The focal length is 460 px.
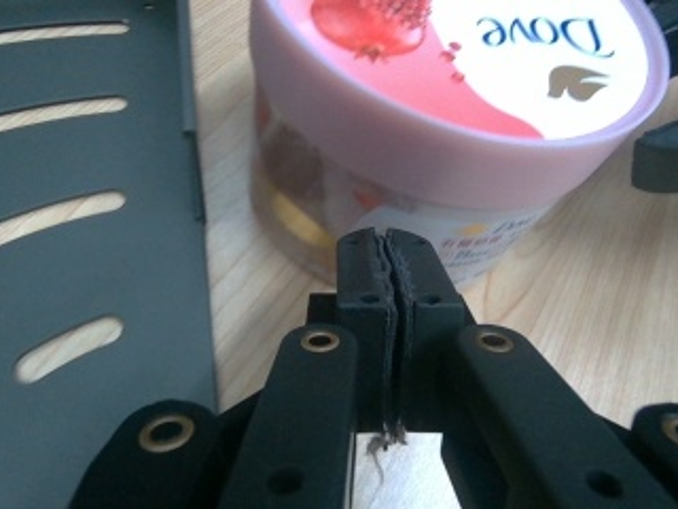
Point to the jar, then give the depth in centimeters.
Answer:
(450, 104), 8.3 centimeters

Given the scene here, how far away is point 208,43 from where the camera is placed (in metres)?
0.18

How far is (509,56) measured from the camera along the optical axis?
3.67 inches

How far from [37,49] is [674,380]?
0.795 feet

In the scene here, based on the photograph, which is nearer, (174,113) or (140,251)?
(140,251)

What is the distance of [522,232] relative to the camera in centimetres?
11.8

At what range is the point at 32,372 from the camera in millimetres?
111

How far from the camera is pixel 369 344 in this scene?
0.08 meters

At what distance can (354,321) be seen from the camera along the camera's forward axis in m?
0.08

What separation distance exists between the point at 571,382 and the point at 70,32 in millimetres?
210

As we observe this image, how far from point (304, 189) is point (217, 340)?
0.05 m

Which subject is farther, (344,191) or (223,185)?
(223,185)

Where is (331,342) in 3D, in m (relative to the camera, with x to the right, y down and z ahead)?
(-0.001, 0.014, 0.072)

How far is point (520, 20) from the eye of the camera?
0.330 ft

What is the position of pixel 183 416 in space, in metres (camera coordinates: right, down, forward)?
(-0.020, 0.021, 0.060)

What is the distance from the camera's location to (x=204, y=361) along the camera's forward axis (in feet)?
0.39

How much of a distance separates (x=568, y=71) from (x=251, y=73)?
122mm

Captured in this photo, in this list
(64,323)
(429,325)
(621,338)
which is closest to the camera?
(429,325)
